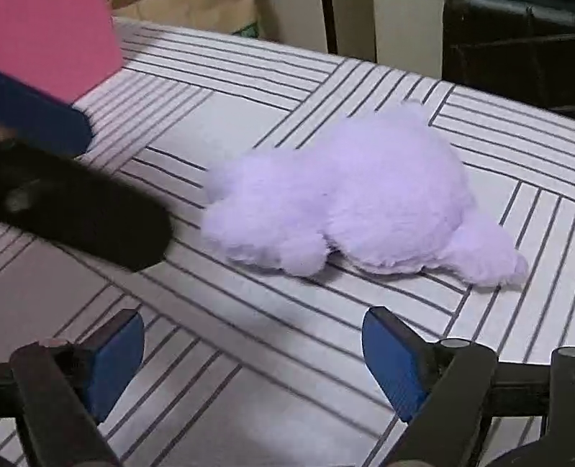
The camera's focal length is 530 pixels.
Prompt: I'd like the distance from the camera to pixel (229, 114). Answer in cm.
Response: 29.0

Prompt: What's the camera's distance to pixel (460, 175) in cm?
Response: 19.0

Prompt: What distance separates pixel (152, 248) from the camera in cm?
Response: 11.4

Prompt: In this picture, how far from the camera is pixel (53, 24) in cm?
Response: 29.1

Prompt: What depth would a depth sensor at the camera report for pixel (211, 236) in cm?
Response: 19.7

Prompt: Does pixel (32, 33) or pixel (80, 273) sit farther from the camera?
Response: pixel (32, 33)

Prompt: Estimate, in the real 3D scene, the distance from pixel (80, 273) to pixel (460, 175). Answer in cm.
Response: 16.0

